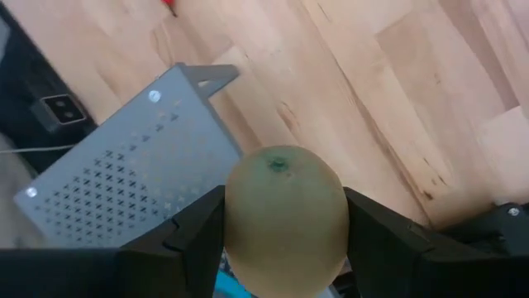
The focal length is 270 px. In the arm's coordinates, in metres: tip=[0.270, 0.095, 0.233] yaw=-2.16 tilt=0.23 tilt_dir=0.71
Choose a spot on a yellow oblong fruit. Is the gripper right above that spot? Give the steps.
Yellow oblong fruit: at (285, 211)
Going straight down, the gripper lands at: (288, 196)
Error right in the image: about 0.002 m
Error up in the image: about 0.007 m, after correcting for the viewing angle (in raw pixels, the point is below the landing spot)
Image right, in the arm's axes = (cos(yaw), sin(yaw)) = (cos(-2.16), sin(-2.16)) = (-0.556, -0.831)
Image up, in the arm's axes = (-sin(yaw), cos(yaw)) = (0.831, -0.556)
Move = error right * image right + error up * image up = 0.002 * (-0.556, -0.831) + 0.007 * (0.831, -0.556) = (0.005, -0.006) m
New position = tip + move = (0.270, 0.095) + (0.005, -0.006) = (0.275, 0.089) m
Length of the move = sqrt(0.005^2 + (-0.006)^2) = 0.008 m
Lined up (within 0.02 m)? 0.008 < 0.02, so yes
